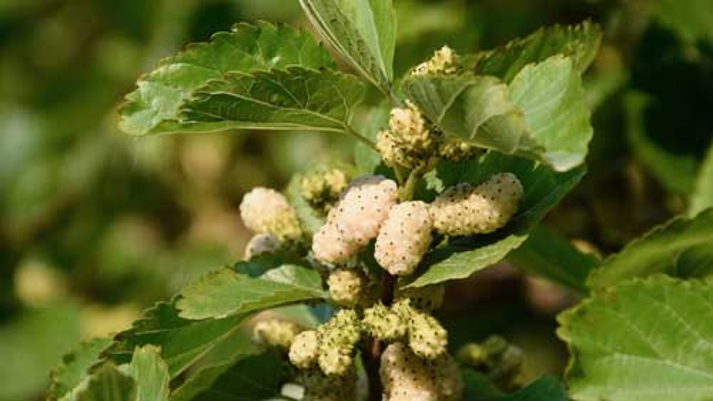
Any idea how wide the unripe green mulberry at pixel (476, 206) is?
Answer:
11 mm
